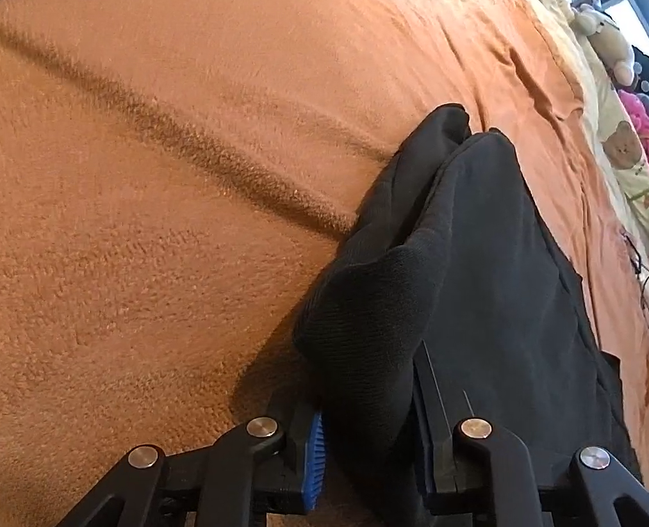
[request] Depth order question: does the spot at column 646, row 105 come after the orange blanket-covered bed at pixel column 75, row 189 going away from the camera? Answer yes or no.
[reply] Yes
